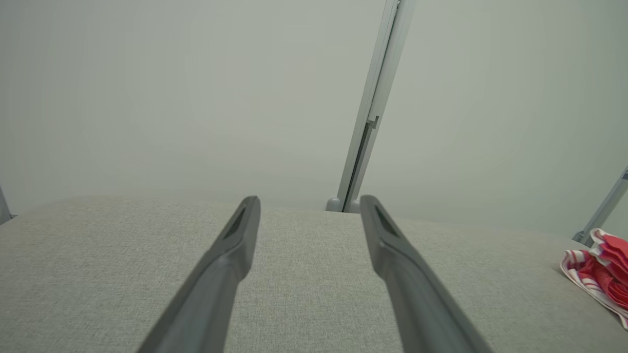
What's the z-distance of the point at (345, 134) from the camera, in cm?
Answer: 71.1 cm
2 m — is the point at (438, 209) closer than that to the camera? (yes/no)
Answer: yes
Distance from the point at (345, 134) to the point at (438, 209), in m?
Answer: 0.426 m
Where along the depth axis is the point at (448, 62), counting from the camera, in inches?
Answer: 25.8 in
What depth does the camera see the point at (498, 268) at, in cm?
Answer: 35.5 cm
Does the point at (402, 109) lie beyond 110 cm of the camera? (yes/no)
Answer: no
